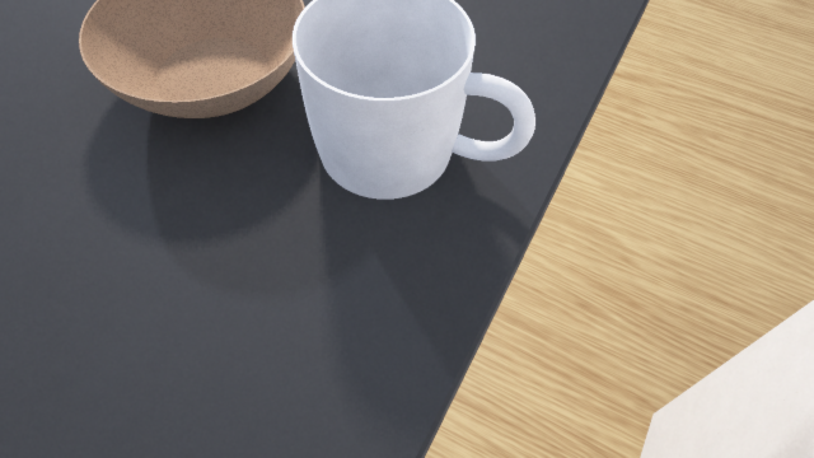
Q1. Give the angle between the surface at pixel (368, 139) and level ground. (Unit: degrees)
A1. ~89 degrees

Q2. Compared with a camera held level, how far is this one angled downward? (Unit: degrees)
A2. ~58 degrees

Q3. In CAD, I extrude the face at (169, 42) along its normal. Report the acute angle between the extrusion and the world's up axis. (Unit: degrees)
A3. ~41 degrees

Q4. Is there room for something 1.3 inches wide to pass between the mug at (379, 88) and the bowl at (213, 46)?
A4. no

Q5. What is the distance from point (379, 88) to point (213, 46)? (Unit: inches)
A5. ~4.4 inches

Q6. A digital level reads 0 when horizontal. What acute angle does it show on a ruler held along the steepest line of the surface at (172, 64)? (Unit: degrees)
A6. ~1 degree

